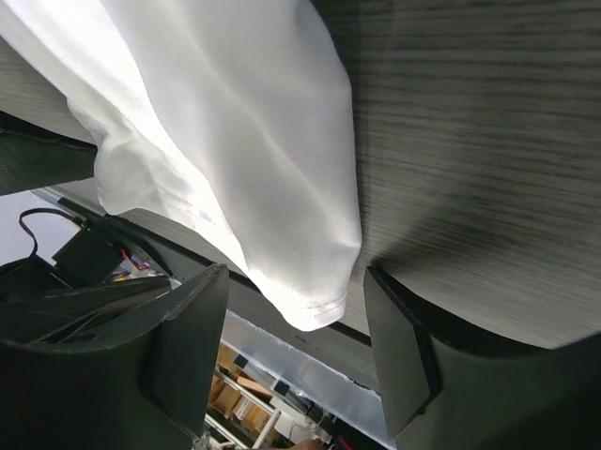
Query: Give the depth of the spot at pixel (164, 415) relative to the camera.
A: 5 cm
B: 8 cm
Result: B
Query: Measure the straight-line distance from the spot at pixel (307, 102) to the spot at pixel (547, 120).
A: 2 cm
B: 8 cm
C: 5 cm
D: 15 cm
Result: C
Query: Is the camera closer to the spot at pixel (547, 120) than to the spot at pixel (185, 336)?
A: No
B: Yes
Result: B
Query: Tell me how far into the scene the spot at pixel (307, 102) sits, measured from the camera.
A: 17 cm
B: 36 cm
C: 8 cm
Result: C
